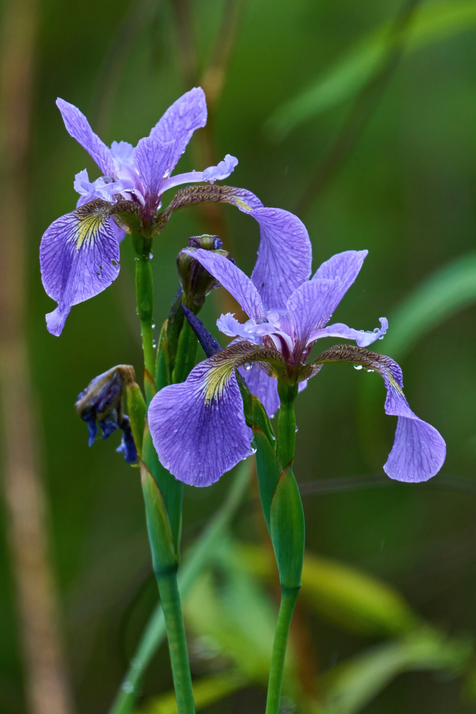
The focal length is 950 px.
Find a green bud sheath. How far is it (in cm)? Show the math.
Location: (288, 530)
Opposite edges: (285, 468), (290, 588)
Span in pixels = √((290 − 285)² + (588 − 468)²) = 120 px
Physical span ≈ 3.4 cm
Distance = focal length × physical span / span in pixels = 950 × 3.4 / 120 = 26.9 cm
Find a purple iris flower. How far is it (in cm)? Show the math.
Location: (283, 360)
Opposite edges: (151, 407), (384, 334)
Span in pixels = √((384 − 151)² + (407 − 334)²) = 244 px
Physical span ≈ 7.0 cm
Distance = focal length × physical span / span in pixels = 950 × 7.0 / 244 = 27.3 cm
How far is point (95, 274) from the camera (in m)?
0.276
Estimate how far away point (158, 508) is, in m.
0.280
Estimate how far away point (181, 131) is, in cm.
31.1
